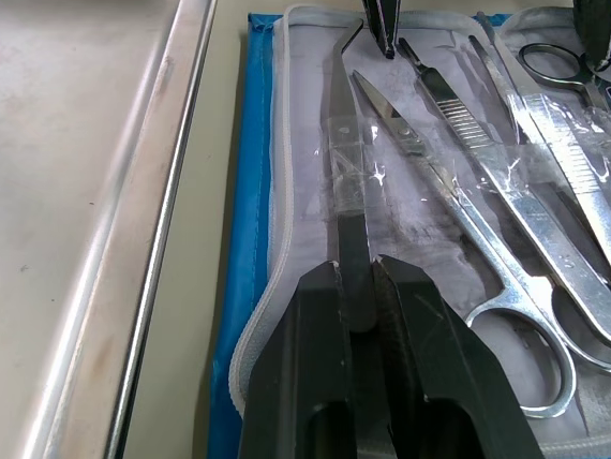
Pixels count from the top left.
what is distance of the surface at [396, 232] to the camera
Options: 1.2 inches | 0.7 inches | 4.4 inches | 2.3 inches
4.4 inches

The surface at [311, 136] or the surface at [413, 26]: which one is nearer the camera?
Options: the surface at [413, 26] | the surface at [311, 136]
the surface at [311, 136]

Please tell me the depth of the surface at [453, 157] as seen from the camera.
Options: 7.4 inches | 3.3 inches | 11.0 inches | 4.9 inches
4.9 inches

